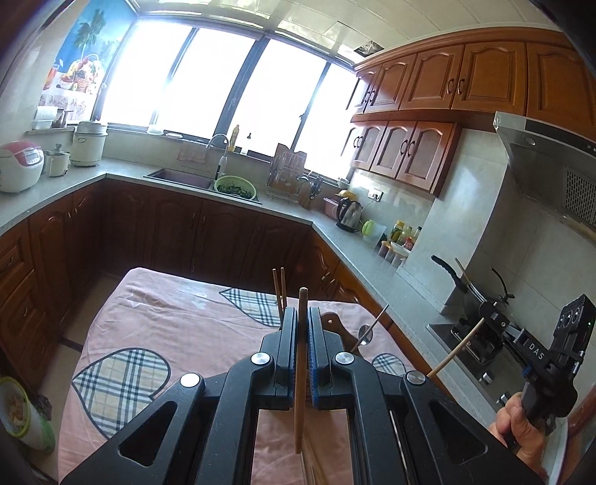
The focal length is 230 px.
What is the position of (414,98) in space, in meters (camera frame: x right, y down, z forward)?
(0.733, -0.996, 1.115)

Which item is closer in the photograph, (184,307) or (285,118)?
(184,307)

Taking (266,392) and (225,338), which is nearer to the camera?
(266,392)

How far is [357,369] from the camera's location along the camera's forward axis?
0.077m

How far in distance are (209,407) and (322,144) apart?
231.7cm

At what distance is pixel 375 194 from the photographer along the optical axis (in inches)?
74.71

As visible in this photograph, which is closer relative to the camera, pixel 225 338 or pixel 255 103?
pixel 225 338

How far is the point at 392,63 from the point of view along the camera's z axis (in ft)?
4.324

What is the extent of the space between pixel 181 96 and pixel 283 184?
123.1 cm

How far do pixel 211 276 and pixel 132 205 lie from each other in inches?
29.96

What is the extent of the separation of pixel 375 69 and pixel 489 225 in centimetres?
173.5

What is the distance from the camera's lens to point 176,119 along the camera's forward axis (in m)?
1.548

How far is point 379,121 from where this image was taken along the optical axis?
162.8 cm

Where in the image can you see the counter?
(56, 190)

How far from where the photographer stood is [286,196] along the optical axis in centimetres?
204.1

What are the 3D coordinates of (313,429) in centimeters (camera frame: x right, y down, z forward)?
(2.5, 30.9, 33.8)

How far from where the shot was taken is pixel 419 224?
4.746ft

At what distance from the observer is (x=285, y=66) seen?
1.623 m

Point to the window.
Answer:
[223,82]
